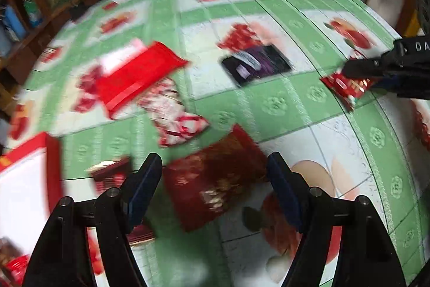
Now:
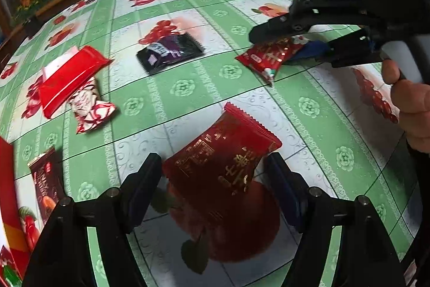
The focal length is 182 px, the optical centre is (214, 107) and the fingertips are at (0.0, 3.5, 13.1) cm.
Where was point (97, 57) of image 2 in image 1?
[172, 57]
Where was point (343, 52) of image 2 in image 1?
[409, 90]
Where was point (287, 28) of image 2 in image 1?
[378, 72]
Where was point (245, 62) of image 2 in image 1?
[329, 86]
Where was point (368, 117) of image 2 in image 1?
[417, 150]
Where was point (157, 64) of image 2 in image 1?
[250, 77]
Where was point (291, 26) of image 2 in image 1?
[382, 72]
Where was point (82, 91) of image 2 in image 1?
[161, 96]
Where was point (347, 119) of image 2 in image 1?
[402, 151]
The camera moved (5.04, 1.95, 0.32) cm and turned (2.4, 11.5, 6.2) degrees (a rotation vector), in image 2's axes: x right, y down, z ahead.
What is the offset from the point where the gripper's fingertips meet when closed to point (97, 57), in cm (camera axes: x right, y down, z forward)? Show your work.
In image 1: (172, 57)
Lens distortion: too large to triangulate
Estimated depth ≈ 18.0 cm
Right of the camera ≈ -14.1 cm
Down from the camera ≈ -6.1 cm
From the fingertips = (right, down, depth) − fingertips = (-14.1, -6.1, 18.0) − (0.0, 3.5, 13.1) = (-14.1, -9.6, 4.9) cm
Between the fingers? no
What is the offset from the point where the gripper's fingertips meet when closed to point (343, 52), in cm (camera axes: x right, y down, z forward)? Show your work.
In image 1: (409, 90)
Lens distortion: too large to triangulate
Estimated depth ≈ 13.7 cm
Right of the camera ≈ 12.5 cm
Down from the camera ≈ -5.3 cm
From the fingertips = (right, down, depth) − fingertips = (12.5, -5.3, 13.7) − (0.0, 3.5, 13.1) = (12.5, -8.8, 0.6) cm
Between the fingers? no
